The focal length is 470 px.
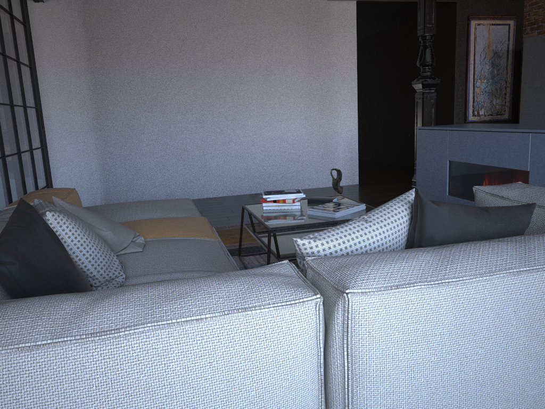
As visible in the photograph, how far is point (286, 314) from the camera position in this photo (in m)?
0.97

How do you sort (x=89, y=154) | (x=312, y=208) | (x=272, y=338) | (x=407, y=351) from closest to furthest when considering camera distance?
1. (x=272, y=338)
2. (x=407, y=351)
3. (x=312, y=208)
4. (x=89, y=154)

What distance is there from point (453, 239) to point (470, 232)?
6cm

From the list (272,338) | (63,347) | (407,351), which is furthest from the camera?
(407,351)

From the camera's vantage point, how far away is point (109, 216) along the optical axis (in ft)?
10.7

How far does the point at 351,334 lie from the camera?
39.9 inches

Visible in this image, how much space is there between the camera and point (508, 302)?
109cm

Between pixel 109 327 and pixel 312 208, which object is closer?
pixel 109 327

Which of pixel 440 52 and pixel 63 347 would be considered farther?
pixel 440 52

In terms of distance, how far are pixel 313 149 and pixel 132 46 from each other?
2608mm

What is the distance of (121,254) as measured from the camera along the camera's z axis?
217 cm

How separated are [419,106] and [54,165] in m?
4.17

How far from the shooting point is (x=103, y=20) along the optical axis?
546 cm

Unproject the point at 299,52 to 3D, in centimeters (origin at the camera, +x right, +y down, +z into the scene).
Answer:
(35, -200, 610)

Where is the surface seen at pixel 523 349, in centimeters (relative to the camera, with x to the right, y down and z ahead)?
(58, 33, 110)

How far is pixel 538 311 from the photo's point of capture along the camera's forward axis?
1.11m

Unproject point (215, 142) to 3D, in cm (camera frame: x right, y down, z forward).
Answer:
(-72, -83, 603)

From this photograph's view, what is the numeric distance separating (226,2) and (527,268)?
17.9 ft

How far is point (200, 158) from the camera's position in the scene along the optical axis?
6.02m

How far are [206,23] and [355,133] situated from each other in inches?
95.0

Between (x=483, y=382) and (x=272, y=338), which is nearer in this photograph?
(x=272, y=338)

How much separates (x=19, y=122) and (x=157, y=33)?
2323 mm

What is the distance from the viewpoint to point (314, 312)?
987 mm
